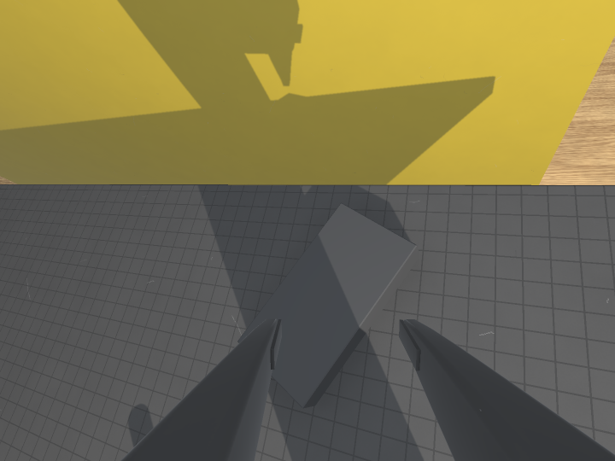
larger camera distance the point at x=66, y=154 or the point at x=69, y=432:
the point at x=66, y=154
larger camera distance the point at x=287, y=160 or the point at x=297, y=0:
the point at x=287, y=160
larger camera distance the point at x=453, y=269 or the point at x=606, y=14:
the point at x=606, y=14
